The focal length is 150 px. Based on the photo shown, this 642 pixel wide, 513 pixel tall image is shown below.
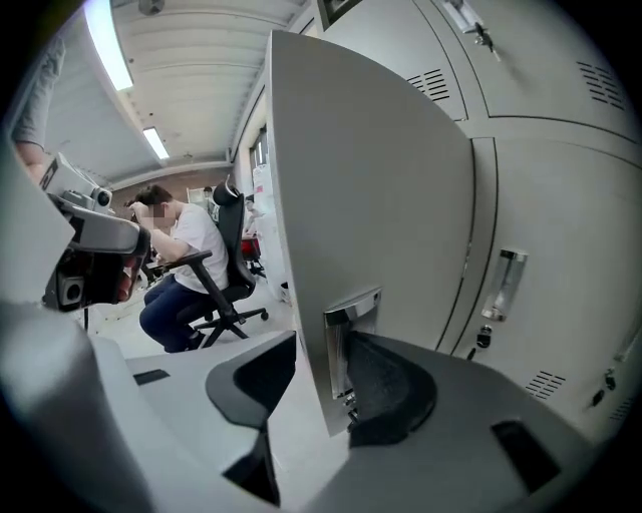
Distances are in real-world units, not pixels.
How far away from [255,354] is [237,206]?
1.04m

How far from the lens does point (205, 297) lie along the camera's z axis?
0.73 meters

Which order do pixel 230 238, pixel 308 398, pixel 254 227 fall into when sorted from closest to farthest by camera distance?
pixel 308 398 → pixel 230 238 → pixel 254 227

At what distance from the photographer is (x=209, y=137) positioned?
92.26 inches

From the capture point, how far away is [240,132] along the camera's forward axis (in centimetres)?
238.6

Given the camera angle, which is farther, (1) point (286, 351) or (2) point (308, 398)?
(2) point (308, 398)

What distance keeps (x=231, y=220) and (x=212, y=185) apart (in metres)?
3.81

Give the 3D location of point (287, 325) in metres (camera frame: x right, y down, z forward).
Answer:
(-0.283, 0.547, 1.160)

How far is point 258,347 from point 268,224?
138.6cm

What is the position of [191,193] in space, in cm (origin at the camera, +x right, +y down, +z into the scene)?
(-335.5, -165.0, 299.5)

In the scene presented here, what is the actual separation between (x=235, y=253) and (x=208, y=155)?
425.6cm

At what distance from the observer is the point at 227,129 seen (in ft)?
7.68

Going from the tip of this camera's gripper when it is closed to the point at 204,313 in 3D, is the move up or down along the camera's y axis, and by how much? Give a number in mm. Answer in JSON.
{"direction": "down", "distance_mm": 270}

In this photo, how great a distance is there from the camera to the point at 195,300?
0.69 metres

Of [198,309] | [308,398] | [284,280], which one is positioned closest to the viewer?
[308,398]

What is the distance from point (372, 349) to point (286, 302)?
57.48 inches

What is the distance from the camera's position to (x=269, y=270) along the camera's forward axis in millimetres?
1465

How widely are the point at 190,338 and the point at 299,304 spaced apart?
1246 mm

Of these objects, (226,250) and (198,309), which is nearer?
(198,309)

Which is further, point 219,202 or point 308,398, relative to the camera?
point 219,202

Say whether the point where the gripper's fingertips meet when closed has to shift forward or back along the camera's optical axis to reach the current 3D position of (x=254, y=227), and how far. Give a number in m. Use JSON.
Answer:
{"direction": "forward", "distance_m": 1.682}

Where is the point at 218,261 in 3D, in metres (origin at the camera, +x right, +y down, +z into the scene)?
(-0.634, 0.018, 0.820)

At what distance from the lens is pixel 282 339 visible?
8.3cm

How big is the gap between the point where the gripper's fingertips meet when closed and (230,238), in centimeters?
101.0

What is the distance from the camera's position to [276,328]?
112.7cm

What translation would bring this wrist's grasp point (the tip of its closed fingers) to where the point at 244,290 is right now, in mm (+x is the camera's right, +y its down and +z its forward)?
(-511, 160, 826)

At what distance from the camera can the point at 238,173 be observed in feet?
10.77
